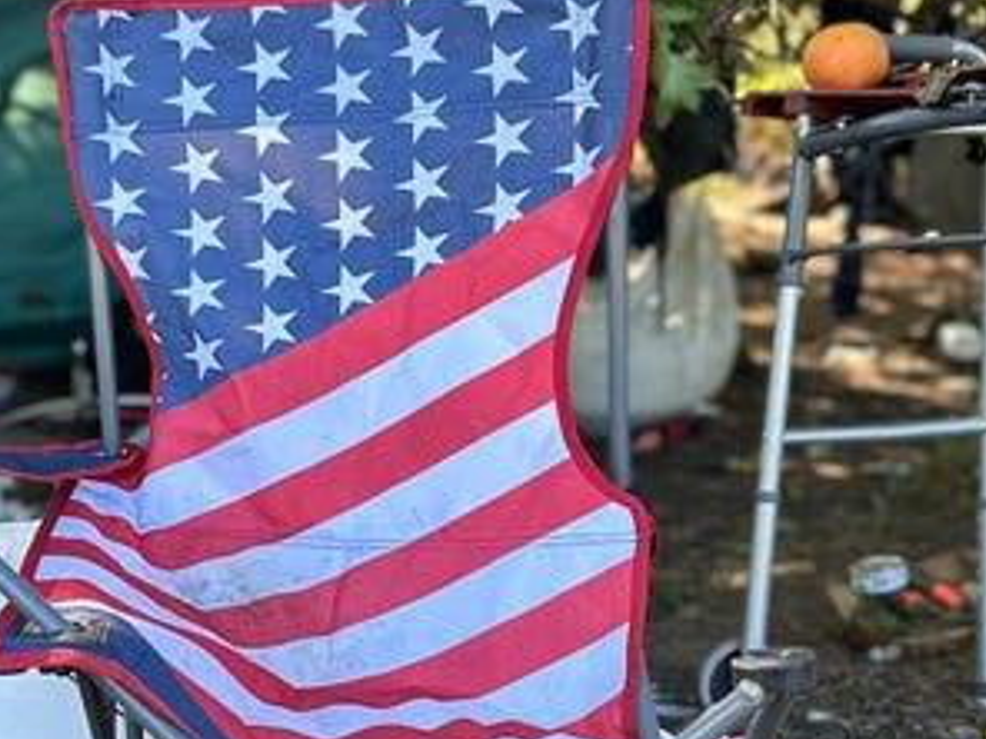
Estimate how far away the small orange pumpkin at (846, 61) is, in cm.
253.9
